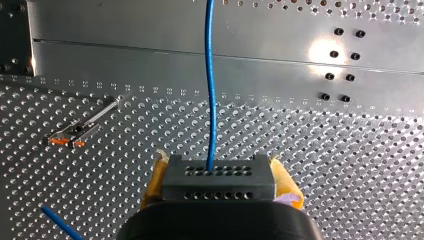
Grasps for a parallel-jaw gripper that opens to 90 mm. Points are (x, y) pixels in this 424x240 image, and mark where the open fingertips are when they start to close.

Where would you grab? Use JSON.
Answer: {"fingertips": [[73, 118], [77, 148]]}

